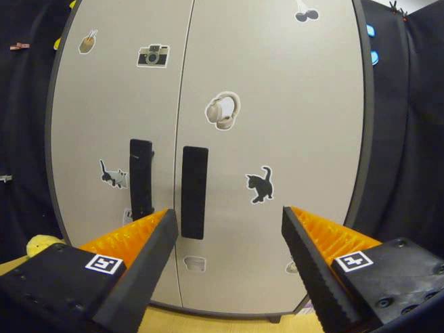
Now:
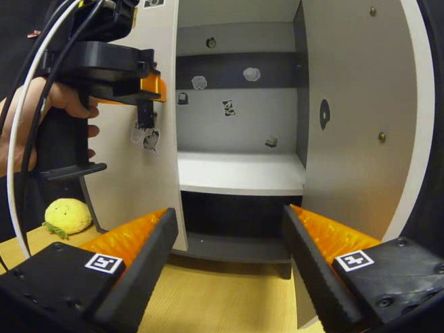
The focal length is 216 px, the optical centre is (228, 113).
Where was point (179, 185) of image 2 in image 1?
hidden
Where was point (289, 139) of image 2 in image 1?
hidden
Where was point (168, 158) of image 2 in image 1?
hidden
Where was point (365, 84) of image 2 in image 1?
hidden
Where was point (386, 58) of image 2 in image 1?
hidden
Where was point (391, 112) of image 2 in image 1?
hidden
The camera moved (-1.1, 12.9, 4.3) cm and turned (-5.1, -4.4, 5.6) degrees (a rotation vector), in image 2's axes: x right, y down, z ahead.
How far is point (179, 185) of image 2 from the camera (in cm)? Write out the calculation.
In image 1: hidden, so can't triangulate
Estimated depth ≈ 37.9 cm
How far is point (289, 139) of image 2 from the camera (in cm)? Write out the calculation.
In image 1: hidden, so can't triangulate
Estimated depth ≈ 60.4 cm
